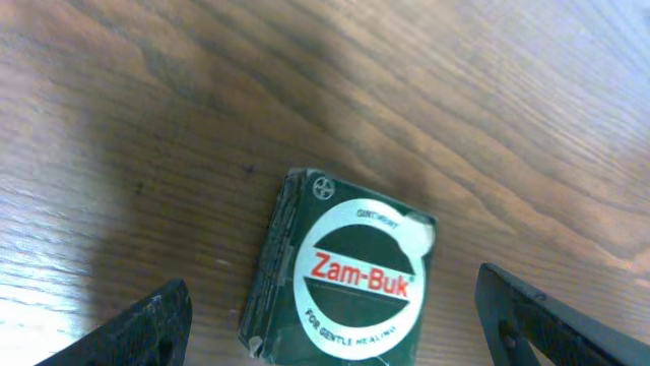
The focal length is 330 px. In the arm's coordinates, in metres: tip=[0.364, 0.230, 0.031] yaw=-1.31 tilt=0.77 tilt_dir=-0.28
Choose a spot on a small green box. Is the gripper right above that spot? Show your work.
Small green box: pixel (332, 314)
Going straight down, the gripper lands at: (306, 298)
Error right in the image ≈ 0.010 m
Error up in the image ≈ -0.006 m
Image right, in the arm's axes = (cos(yaw), sin(yaw)) = (cos(-1.31), sin(-1.31)) = (0.258, -0.966)
Image up, in the arm's axes = (-sin(yaw), cos(yaw)) = (0.966, 0.258)
Move = error right × image right + error up × image up = 0.010 × (0.258, -0.966) + (-0.006) × (0.966, 0.258) = (-0.003, -0.011) m
Goal = tip + move = (0.364, 0.230) + (-0.003, -0.011) = (0.361, 0.219) m
Distance to move = √((-0.003)² + (-0.011)²) = 0.011 m
Lined up (within 0.02 m)? 0.011 < 0.02, so yes
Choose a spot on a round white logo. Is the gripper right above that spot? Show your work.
Round white logo: pixel (350, 342)
Going straight down, the gripper lands at: (306, 298)
Error right in the image ≈ 0.018 m
Error up in the image ≈ -0.015 m
Image right, in the arm's axes = (cos(yaw), sin(yaw)) = (cos(-1.31), sin(-1.31)) = (0.258, -0.966)
Image up, in the arm's axes = (-sin(yaw), cos(yaw)) = (0.966, 0.258)
Move = error right × image right + error up × image up = 0.018 × (0.258, -0.966) + (-0.015) × (0.966, 0.258) = (-0.010, -0.021) m
Goal = tip + move = (0.364, 0.230) + (-0.010, -0.021) = (0.354, 0.209) m
Distance to move = √((-0.010)² + (-0.021)²) = 0.023 m
Lined up (within 0.02 m)? 0.023 ≥ 0.02, so no
